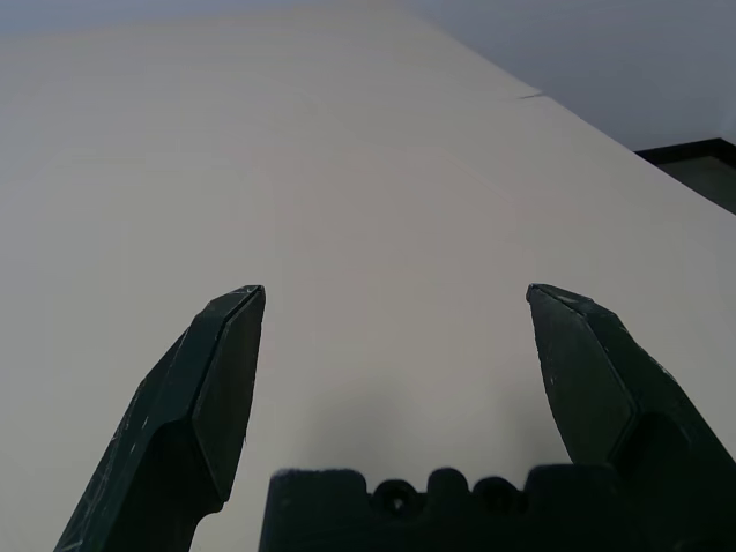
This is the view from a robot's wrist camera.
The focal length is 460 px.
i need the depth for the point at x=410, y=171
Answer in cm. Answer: 35.0
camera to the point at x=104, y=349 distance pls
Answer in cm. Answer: 22.2
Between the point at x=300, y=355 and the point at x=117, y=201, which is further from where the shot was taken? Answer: point at x=117, y=201
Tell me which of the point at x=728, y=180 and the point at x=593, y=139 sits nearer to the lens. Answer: point at x=593, y=139
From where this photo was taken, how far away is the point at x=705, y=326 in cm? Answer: 22.5
